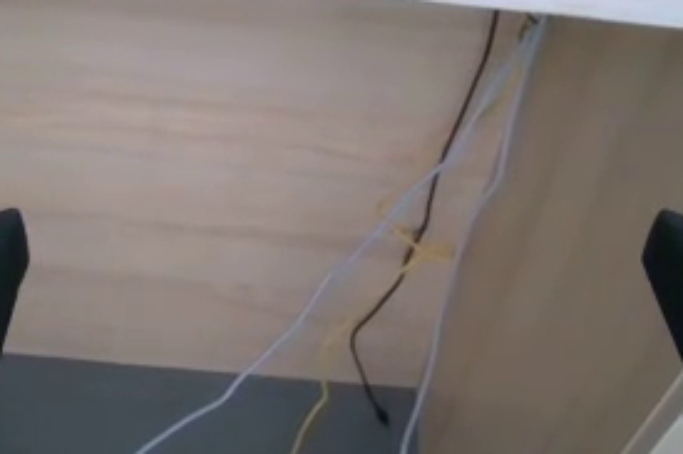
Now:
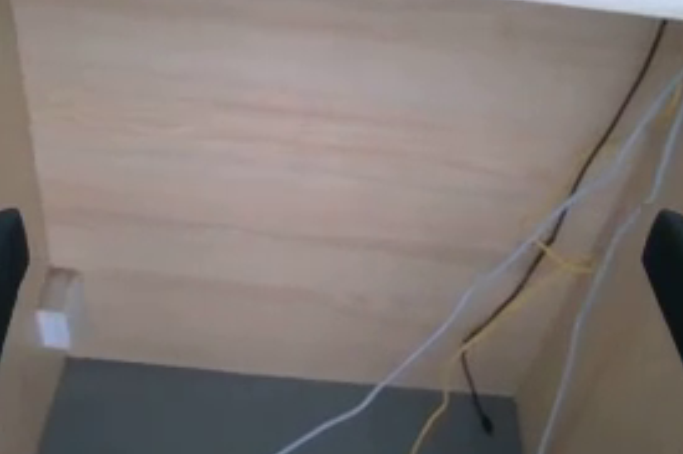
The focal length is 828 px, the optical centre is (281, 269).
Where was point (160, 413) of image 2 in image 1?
[49, 404]
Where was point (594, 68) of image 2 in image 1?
[439, 51]
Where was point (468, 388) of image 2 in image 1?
[359, 379]
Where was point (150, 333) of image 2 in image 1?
[39, 325]
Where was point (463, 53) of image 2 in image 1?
[304, 37]
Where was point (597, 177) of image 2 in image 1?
[458, 163]
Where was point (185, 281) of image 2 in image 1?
[64, 272]
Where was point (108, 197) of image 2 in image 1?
out of view
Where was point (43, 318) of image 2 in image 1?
out of view
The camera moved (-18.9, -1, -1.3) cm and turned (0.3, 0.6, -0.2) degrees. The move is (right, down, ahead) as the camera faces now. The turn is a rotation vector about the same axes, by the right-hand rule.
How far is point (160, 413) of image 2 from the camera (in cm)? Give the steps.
Same point in image 1: (49, 404)
Lens distortion: small
Corrected for the turn = (49, 404) rotated by (-0.3, -0.6, 0.2) degrees = (39, 408)
Shift in x = 39 - 160 = -121 px
Pixels from centre = 39 - 281 = -242 px
Depth = (focal length * move right - pixels from centre * move ahead) / shift = (828 * (-18.9) - (-242) * (-1.3)) / (-121) = (-15649.2 - 314.6) / (-121) = -15963.8 / (-121) = 131.9 cm
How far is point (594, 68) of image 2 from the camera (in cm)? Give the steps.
Same point in image 1: (439, 51)
Lens distortion: small
Corrected for the turn = (439, 51) rotated by (-0.3, -0.6, 0.2) degrees = (431, 57)
Shift in x = 431 - 594 = -163 px
Pixels from centre = 431 - 281 = 150 px
Depth = (focal length * move right - pixels from centre * move ahead) / shift = (828 * (-18.9) - 150 * (-1.3)) / (-163) = (-15649.2 - (-195)) / (-163) = -15454.2 / (-163) = 94.8 cm
